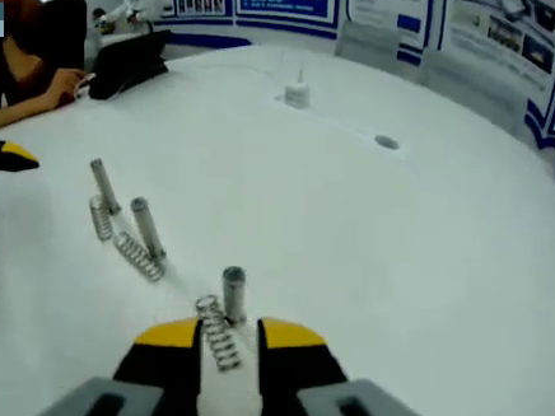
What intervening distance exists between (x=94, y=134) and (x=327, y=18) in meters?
2.15

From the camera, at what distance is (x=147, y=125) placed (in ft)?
1.17

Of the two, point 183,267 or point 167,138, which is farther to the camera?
point 167,138

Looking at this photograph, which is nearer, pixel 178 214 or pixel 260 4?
pixel 178 214

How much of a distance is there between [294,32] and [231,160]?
2312mm

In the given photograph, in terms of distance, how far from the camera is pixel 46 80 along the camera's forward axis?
1.478 ft

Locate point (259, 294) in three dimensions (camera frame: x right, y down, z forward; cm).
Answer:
(-1.2, 6.1, 18.2)

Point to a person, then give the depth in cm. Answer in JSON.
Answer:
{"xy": [23, 45], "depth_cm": 34.9}

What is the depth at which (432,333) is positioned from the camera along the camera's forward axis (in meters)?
0.17

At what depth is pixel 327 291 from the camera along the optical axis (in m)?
0.19

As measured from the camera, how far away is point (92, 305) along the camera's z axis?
15.1cm

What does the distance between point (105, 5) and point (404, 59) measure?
4.22m

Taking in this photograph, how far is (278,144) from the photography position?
33.7 cm

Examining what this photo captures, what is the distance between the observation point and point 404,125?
44.4 cm

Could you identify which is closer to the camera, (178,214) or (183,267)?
(183,267)

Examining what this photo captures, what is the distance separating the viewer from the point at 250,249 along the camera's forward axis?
0.21 metres

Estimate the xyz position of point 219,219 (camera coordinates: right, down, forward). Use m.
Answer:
(-0.051, 0.010, 0.232)

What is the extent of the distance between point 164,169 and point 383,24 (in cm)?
204.0
